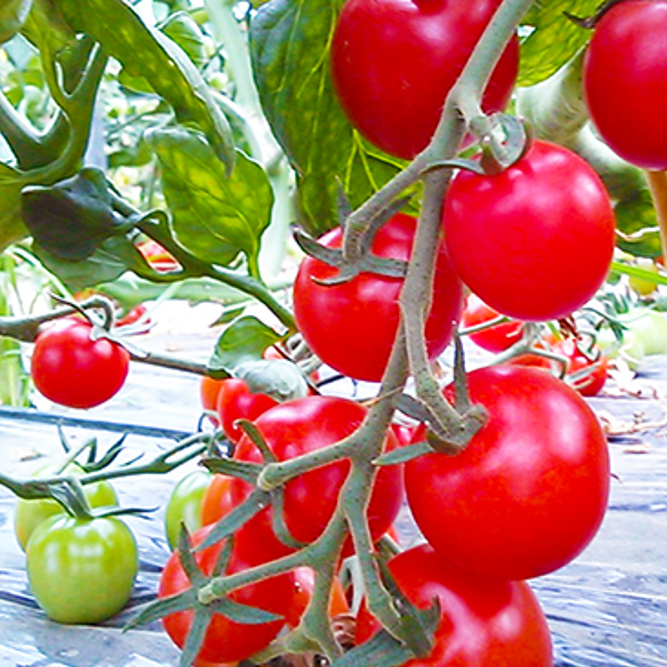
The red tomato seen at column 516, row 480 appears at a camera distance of 0.197 metres.
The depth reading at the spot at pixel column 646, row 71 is 0.196 metres.
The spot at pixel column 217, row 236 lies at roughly 0.308 metres from the camera.
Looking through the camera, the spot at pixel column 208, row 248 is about 0.311 metres away.
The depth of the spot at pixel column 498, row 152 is 0.174 metres.
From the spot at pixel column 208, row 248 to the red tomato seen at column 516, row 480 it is 0.156 metres.
